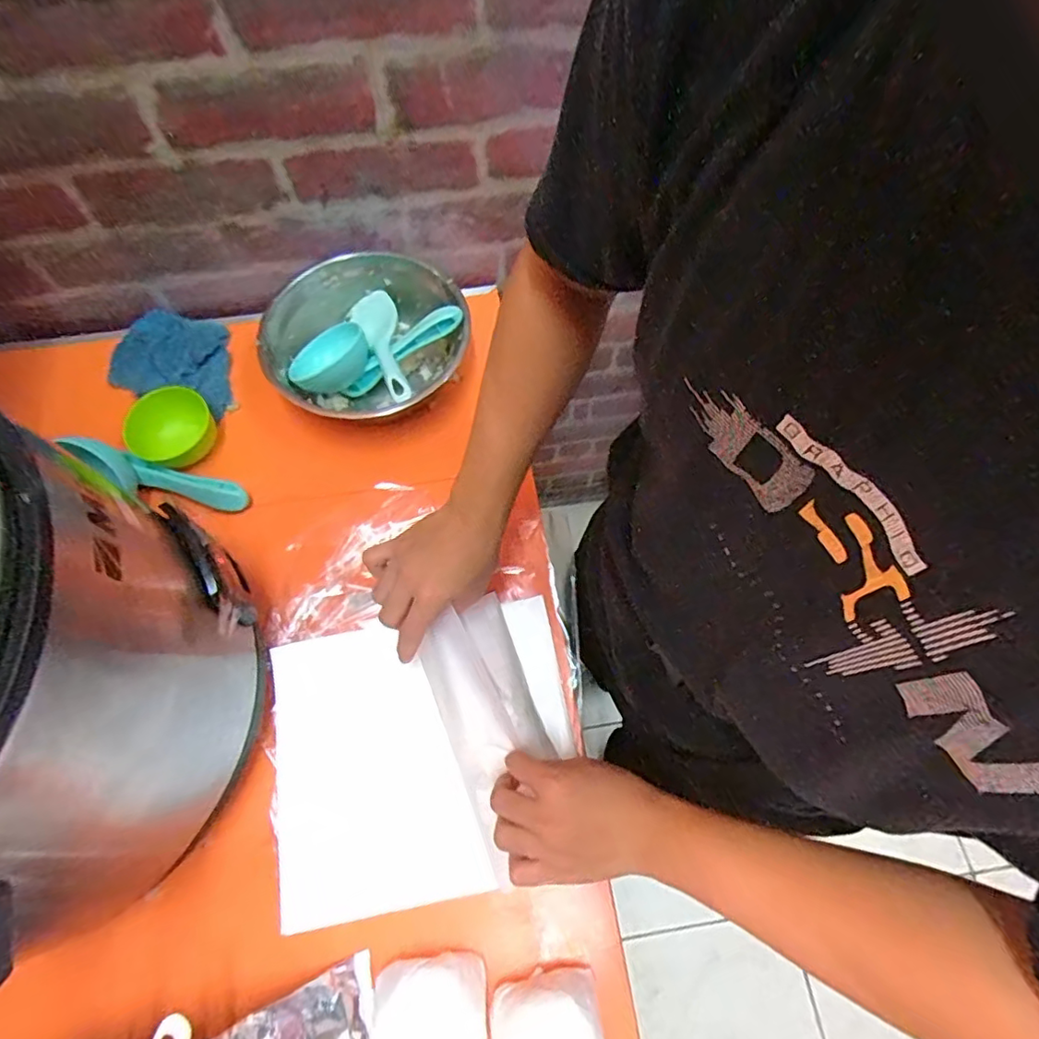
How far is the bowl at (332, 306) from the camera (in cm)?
67.3
